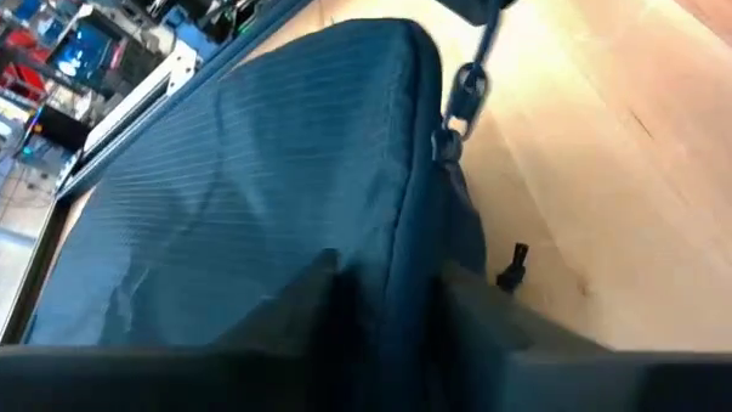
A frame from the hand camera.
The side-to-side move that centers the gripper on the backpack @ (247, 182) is 6.0 cm left.
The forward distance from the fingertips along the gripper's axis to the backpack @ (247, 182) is 9.0 cm.
